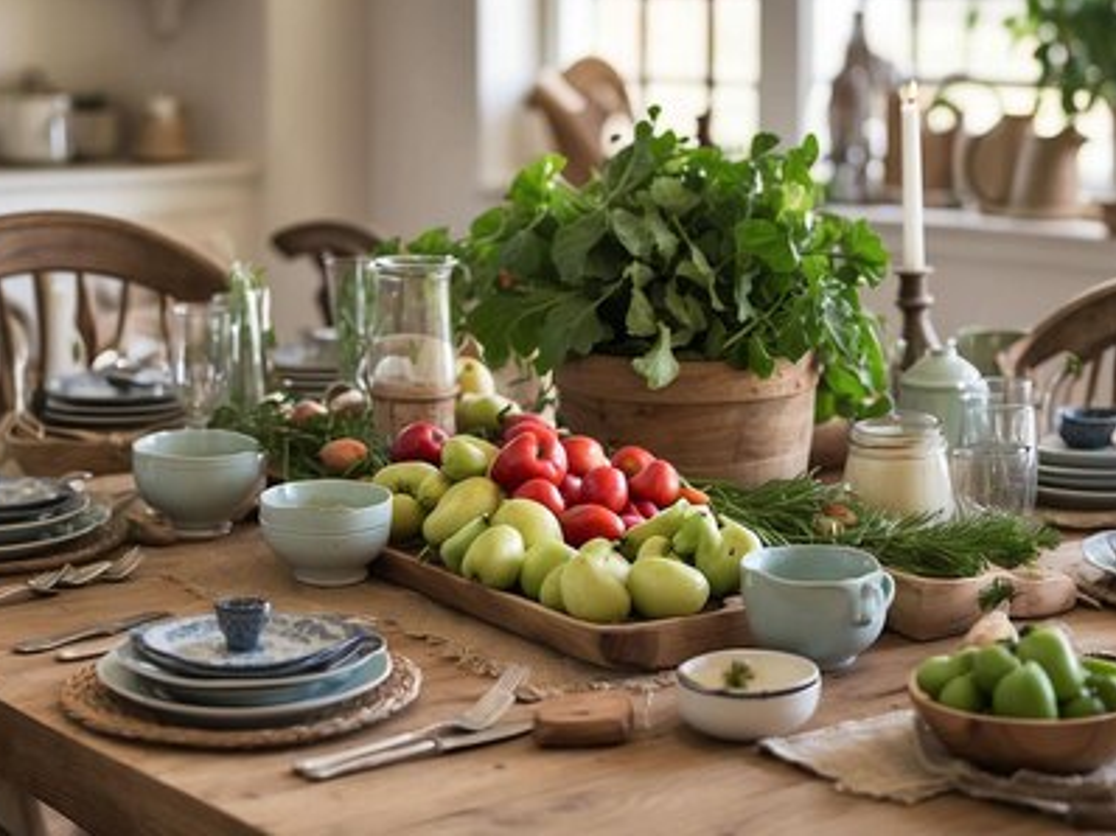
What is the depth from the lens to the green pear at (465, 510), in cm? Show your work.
Edges: (421, 533), (497, 486)
Real size parallel to the image plane ≈ 8.1 cm
Apparent size = √((497 − 421)² + (533 − 486)²) = 89 px
Focal length ≈ 2370 px
Depth = focal length × real size ÷ apparent size = 2370 × 8.1 ÷ 89 = 215.7 cm
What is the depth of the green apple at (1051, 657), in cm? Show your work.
Edges: (1027, 629), (1082, 690)
Real size parallel to the image plane ≈ 5.7 cm
Apparent size = √((1082 − 1027)² + (690 − 629)²) = 82 px
Depth = focal length × real size ÷ apparent size = 2370 × 5.7 ÷ 82 = 164.7 cm
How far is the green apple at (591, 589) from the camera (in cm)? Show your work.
Edges: (559, 595), (630, 595)
Real size parallel to the image plane ≈ 5.8 cm
Apparent size = 630 − 559 = 71 px
Depth = focal length × real size ÷ apparent size = 2370 × 5.8 ÷ 71 = 193.6 cm
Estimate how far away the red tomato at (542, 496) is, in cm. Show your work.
Edges: (515, 489), (565, 510)
Real size parallel to the image plane ≈ 4.8 cm
Apparent size = √((565 − 515)² + (510 − 489)²) = 54 px
Depth = focal length × real size ÷ apparent size = 2370 × 4.8 ÷ 54 = 210.7 cm
